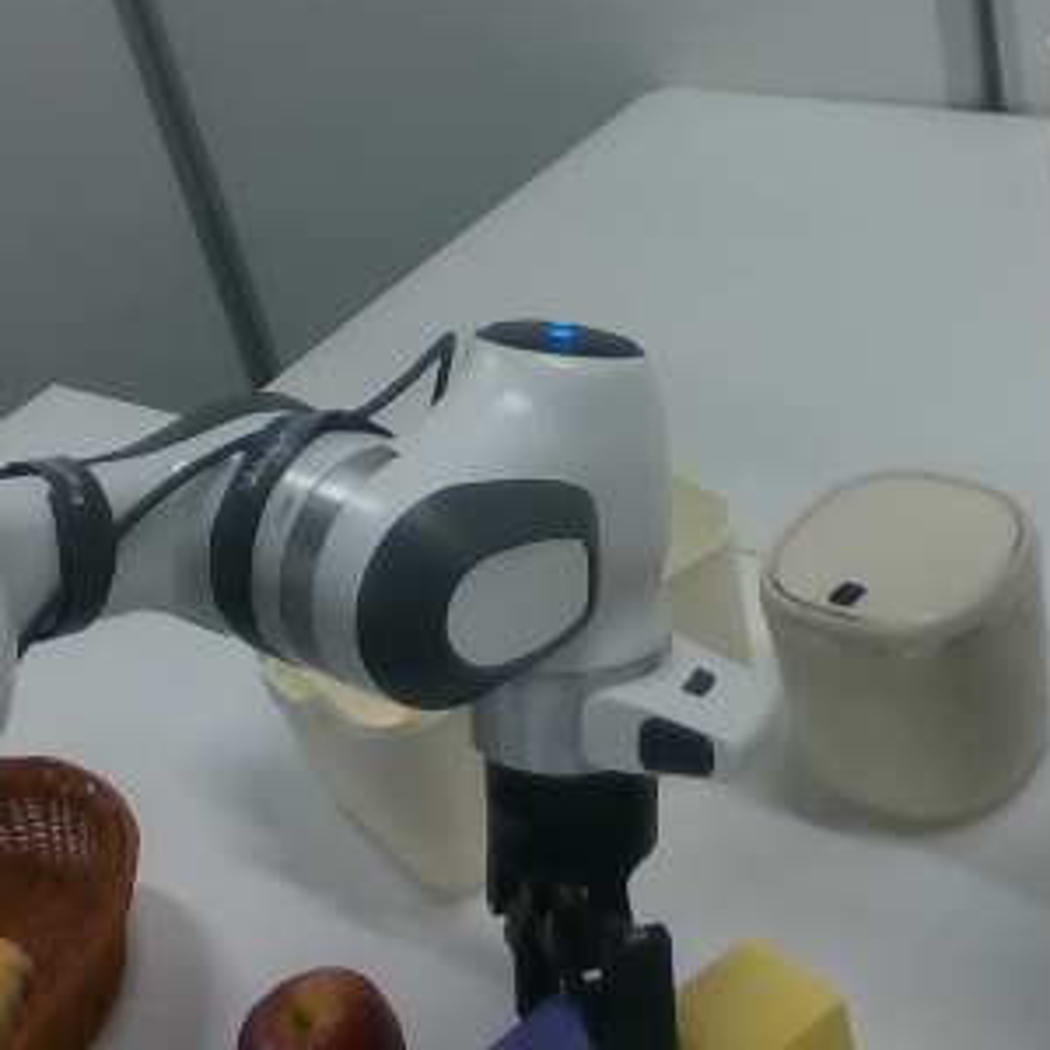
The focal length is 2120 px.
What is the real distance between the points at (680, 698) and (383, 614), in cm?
15.3
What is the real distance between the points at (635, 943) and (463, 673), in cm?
16.6
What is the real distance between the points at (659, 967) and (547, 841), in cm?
6.9
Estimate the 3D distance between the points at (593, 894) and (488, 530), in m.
0.20
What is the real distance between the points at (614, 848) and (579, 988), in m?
0.07
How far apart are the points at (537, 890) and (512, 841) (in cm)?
5.2
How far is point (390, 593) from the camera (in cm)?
75.9
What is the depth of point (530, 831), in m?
0.89
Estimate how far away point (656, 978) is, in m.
0.88
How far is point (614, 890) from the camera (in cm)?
89.7
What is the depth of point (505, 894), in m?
0.99
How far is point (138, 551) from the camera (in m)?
0.81
